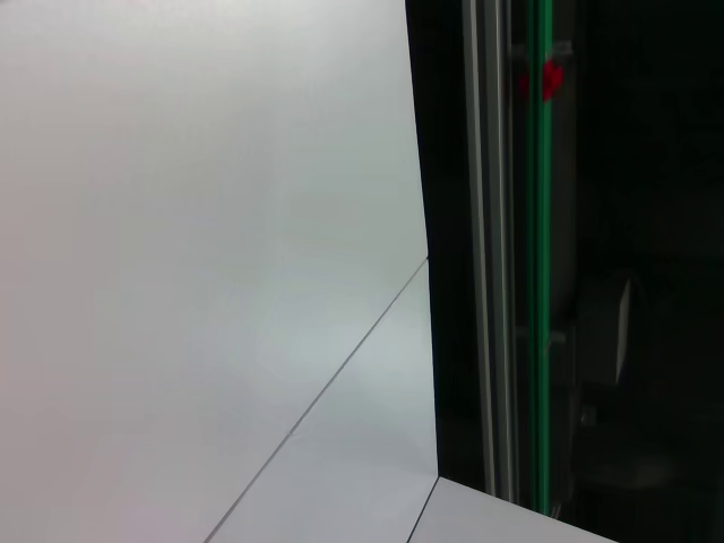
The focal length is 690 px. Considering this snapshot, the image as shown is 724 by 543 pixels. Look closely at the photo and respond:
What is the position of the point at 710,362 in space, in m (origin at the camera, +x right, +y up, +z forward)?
(1.365, -0.337, 2.668)

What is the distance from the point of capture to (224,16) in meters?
0.466

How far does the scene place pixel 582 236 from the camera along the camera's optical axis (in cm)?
264.6

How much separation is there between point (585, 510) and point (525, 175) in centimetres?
197.8

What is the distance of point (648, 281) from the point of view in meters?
2.594

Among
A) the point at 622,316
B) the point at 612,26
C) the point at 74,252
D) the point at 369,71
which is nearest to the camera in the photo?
the point at 74,252

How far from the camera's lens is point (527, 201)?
2.125m

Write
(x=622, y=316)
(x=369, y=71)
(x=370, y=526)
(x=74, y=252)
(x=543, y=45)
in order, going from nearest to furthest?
1. (x=74, y=252)
2. (x=369, y=71)
3. (x=370, y=526)
4. (x=543, y=45)
5. (x=622, y=316)

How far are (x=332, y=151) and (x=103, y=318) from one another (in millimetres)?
301

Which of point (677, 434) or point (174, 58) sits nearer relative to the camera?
point (174, 58)

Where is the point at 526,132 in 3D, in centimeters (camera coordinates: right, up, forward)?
(49.5, 40.9, 199.3)

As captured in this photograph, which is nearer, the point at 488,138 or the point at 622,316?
the point at 488,138

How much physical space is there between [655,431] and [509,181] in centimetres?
149.0

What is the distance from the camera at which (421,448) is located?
1009mm

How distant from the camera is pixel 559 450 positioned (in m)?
3.027

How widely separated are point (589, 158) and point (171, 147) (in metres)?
2.284

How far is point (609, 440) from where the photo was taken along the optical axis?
3.063 meters

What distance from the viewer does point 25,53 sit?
0.329 metres

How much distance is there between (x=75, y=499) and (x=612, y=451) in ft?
10.048

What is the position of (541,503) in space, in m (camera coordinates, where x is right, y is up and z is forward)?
(0.777, -0.956, 2.895)

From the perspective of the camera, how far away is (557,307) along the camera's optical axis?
255.5 cm

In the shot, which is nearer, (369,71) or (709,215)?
(369,71)

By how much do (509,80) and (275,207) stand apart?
1531mm
